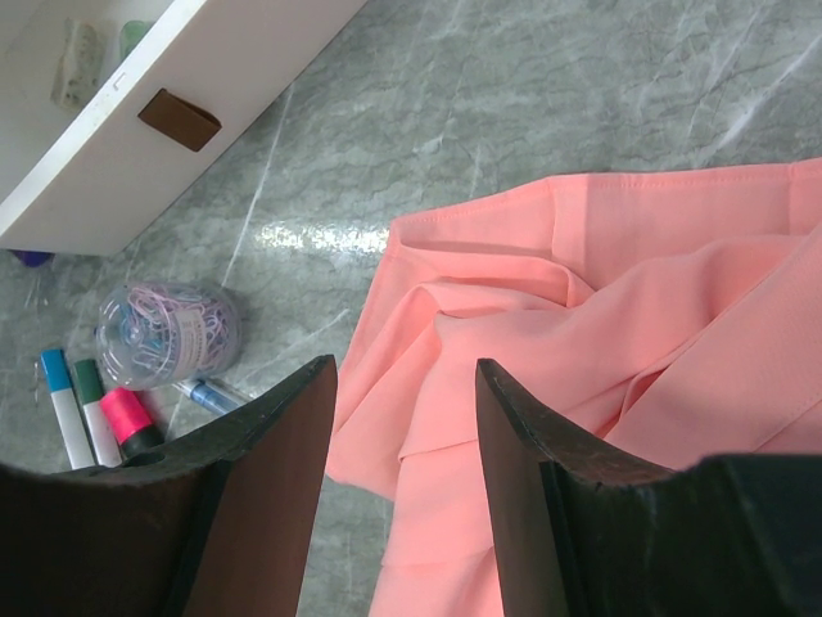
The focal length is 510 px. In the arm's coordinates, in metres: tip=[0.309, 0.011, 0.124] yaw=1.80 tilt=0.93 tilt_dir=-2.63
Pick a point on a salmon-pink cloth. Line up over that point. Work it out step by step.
Salmon-pink cloth: pixel (578, 321)
Going straight down, the gripper lands at: (461, 351)
Error right in the picture ≈ 0.045 m
Error up in the picture ≈ 0.013 m
Picture right, in the arm's axes = (cos(yaw), sin(yaw)) = (cos(1.80), sin(1.80)) = (-0.227, 0.974)
Picture up, in the arm's axes = (-sin(yaw), cos(yaw)) = (-0.974, -0.227)
Move = error right · picture right + error up · picture up = 0.045 · (-0.227, 0.974) + 0.013 · (-0.974, -0.227) = (-0.023, 0.041) m
New position = tip + move = (0.309, 0.011) + (-0.023, 0.041) = (0.286, 0.052) m
Distance to move = √((-0.023)² + 0.041²) = 0.047 m
Already lined up (within 0.02 m)? 0.047 ≥ 0.02, so no
